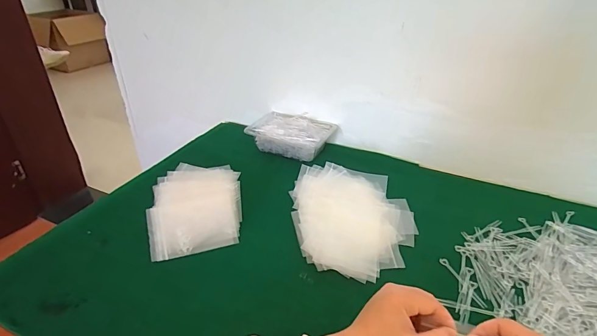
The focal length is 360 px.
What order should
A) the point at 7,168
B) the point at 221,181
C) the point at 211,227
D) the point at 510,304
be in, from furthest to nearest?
the point at 7,168, the point at 221,181, the point at 211,227, the point at 510,304

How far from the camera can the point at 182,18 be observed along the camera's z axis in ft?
3.03

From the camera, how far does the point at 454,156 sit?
72.4 centimetres

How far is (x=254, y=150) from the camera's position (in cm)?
80.2

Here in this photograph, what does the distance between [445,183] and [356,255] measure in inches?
11.39

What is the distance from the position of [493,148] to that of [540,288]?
0.974 feet

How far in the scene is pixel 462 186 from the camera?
697 millimetres

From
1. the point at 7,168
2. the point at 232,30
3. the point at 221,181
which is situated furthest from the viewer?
the point at 7,168

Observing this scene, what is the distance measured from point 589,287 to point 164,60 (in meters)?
1.03

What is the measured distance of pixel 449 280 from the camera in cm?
50.1

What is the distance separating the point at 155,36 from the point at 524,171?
35.90 inches

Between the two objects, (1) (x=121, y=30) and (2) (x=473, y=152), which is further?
(1) (x=121, y=30)

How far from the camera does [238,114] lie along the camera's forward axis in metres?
1.04

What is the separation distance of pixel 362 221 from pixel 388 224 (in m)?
0.04

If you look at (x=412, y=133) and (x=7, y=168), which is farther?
(x=7, y=168)

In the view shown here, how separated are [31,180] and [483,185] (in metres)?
1.80

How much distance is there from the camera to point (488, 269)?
51.7cm

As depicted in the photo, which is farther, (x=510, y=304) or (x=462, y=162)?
(x=462, y=162)

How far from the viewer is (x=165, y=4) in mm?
896

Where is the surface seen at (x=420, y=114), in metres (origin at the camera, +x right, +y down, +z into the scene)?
(0.239, -0.106, 0.708)

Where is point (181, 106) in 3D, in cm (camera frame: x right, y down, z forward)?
(-34.9, -18.2, 107.3)

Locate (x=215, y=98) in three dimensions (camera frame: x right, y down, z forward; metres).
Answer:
(-0.237, -0.198, 1.035)

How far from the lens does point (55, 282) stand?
1.536 ft
